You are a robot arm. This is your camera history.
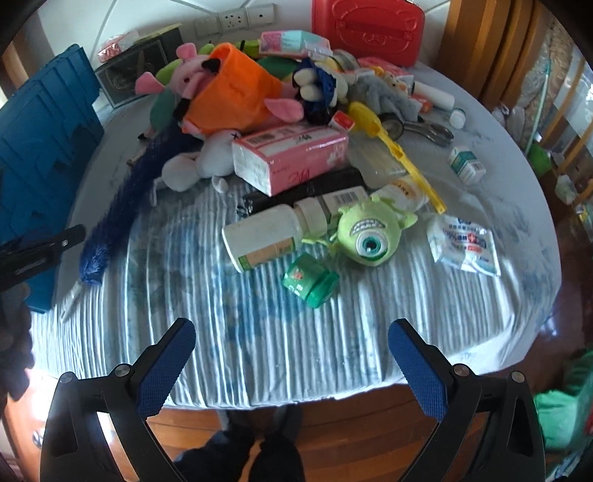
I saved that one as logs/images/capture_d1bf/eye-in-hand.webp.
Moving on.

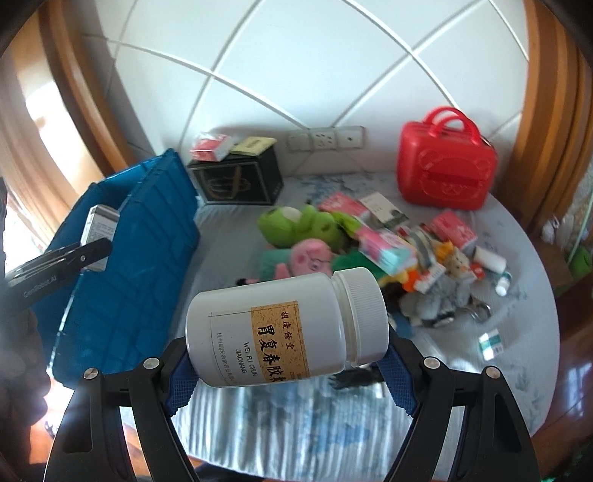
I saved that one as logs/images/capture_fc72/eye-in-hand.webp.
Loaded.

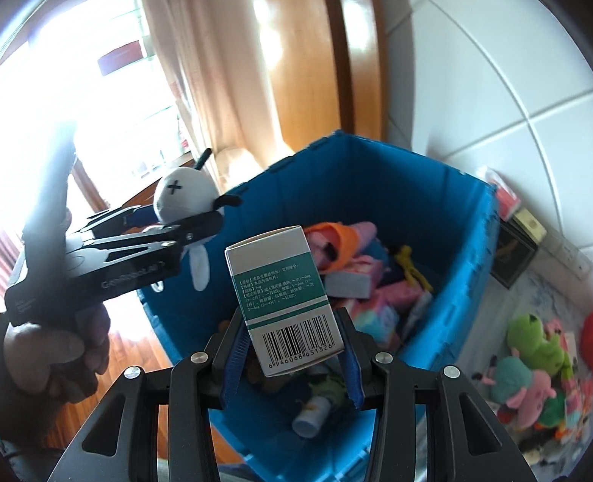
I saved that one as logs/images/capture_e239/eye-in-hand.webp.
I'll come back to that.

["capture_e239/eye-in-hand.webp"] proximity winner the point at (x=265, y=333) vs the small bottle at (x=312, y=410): the point at (x=265, y=333)
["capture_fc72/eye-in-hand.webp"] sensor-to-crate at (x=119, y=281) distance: 31.7 cm
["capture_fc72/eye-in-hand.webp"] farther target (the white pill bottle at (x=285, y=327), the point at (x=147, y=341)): the point at (x=147, y=341)
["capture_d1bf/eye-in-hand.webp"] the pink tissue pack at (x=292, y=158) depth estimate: 22.1 cm
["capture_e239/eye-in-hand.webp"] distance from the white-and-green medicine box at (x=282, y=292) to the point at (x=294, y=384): 33.4 cm
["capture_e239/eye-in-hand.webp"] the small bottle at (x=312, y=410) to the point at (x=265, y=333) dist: 28.8 cm
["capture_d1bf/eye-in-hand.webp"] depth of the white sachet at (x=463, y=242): 22.2 cm
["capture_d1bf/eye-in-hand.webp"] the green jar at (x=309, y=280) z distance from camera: 20.3 cm
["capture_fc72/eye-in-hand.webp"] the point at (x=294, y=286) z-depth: 8.9 cm
